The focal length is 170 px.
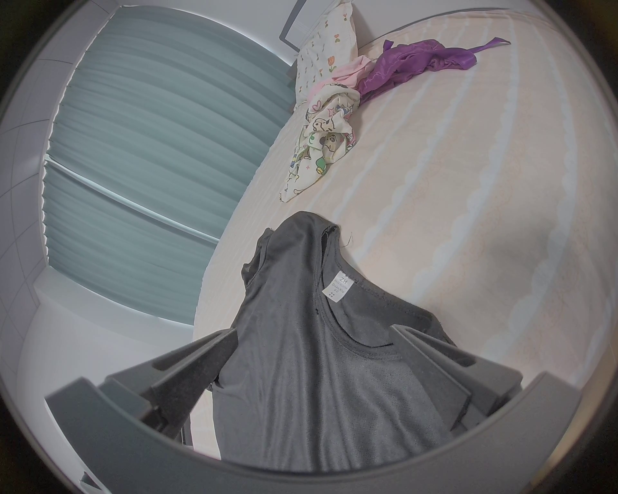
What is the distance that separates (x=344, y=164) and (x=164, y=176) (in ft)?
5.42

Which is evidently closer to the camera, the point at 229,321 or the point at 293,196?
the point at 293,196

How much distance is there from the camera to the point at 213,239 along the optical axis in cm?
159.1

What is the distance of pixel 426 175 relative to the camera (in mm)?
147

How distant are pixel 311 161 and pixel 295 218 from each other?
0.408 feet

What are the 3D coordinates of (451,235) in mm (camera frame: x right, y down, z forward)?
(121, -10, 114)

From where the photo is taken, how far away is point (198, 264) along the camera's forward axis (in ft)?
5.49

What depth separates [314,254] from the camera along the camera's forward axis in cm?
23.9

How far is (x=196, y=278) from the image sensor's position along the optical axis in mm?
1755

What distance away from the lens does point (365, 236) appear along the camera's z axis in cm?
18.8

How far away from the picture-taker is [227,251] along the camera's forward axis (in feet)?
2.69

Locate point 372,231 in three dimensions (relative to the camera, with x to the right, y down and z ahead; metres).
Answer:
(0.073, -0.018, 0.182)

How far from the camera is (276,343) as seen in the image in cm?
23.3

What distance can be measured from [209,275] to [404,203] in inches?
49.01

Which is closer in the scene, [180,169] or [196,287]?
[180,169]

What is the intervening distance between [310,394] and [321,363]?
0.137ft

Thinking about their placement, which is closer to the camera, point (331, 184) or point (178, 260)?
point (331, 184)

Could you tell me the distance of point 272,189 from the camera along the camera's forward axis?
0.57 metres

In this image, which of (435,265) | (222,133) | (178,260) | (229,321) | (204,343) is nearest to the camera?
(204,343)

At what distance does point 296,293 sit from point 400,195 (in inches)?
7.26

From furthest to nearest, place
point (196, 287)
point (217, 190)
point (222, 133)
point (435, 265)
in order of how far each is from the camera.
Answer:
1. point (196, 287)
2. point (217, 190)
3. point (222, 133)
4. point (435, 265)

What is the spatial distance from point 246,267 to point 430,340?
0.40 m

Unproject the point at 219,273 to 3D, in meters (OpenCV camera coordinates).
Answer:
(-0.464, 0.136, 0.798)
